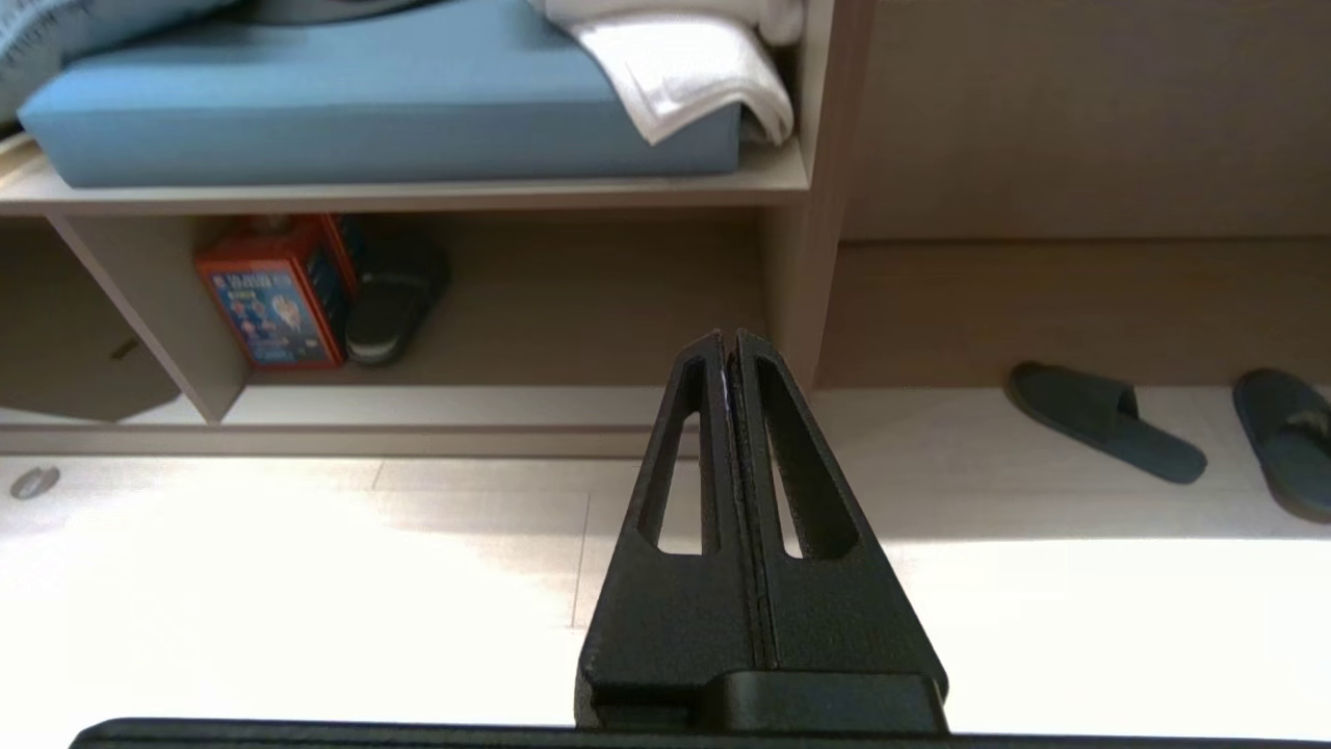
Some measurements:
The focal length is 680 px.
How much jaw opening does the slipper at 1084,404 require? Round it. Tell me briefly.
10 centimetres wide.
Please report the distance between the lens and the slipper at 1084,404. Round it. Tell me briefly.
Depth: 96 centimetres.
